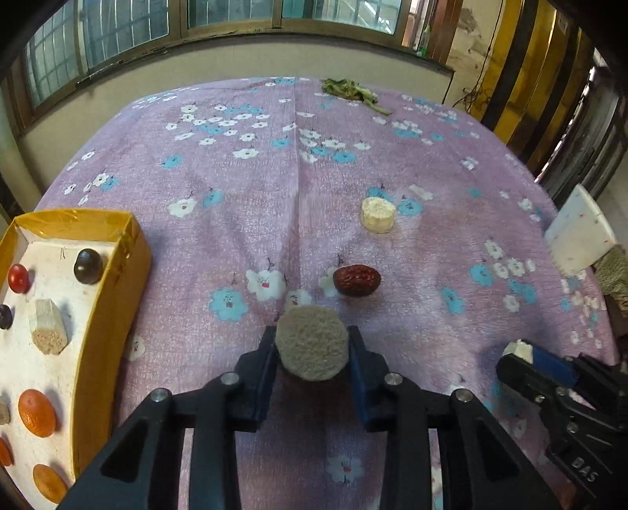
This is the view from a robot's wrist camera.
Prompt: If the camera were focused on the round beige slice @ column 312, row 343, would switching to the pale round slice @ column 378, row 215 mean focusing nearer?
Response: no

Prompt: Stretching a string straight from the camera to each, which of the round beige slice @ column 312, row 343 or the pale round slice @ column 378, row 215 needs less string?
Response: the round beige slice

